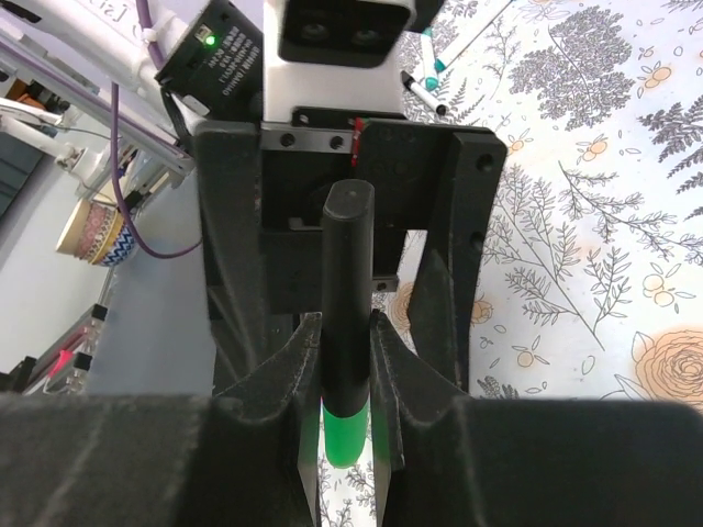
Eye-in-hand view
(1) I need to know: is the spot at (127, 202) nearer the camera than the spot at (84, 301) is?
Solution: yes
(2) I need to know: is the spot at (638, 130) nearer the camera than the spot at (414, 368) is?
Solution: no
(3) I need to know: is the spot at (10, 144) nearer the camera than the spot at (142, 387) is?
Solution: no
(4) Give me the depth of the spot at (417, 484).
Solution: roughly 5.2 centimeters
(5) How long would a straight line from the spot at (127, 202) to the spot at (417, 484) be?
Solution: roughly 119.8 centimeters
